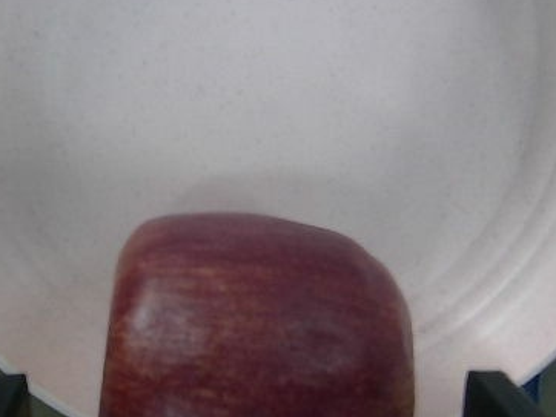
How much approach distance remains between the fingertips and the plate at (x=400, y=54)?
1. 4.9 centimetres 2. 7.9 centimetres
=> 1. 4.9 centimetres
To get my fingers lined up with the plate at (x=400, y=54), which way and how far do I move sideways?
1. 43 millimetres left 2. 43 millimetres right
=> 2. 43 millimetres right
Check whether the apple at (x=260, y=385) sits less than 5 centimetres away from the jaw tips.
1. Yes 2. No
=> 1. Yes
